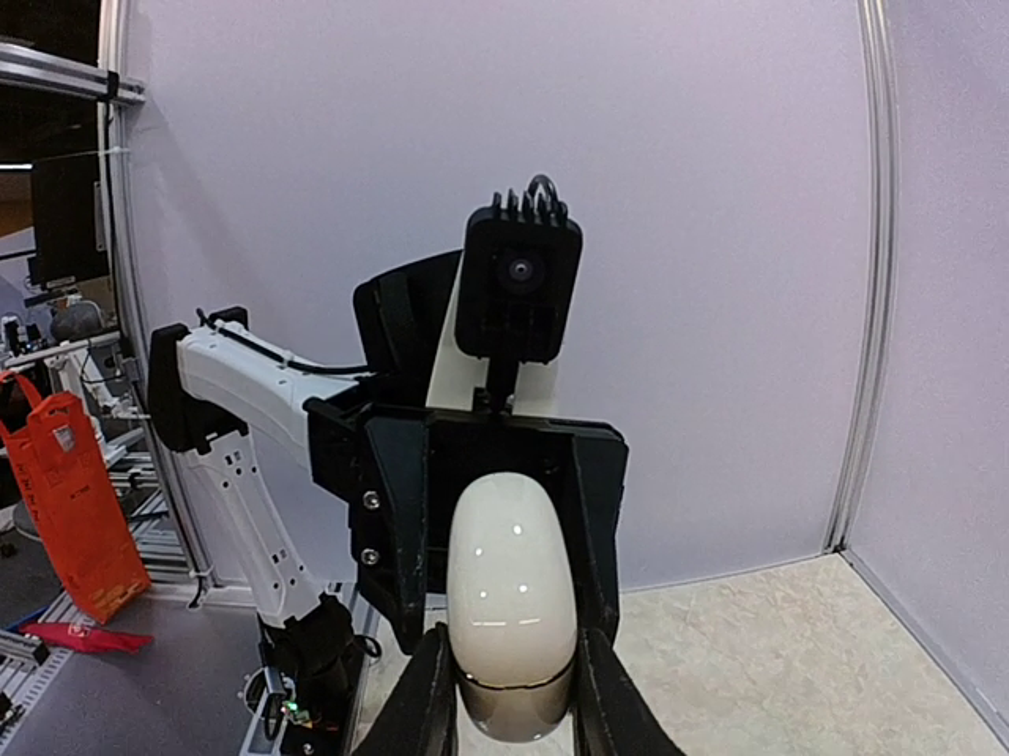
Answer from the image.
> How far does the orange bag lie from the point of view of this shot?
Approx. 551 mm
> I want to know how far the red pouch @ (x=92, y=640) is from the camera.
Approx. 541 mm
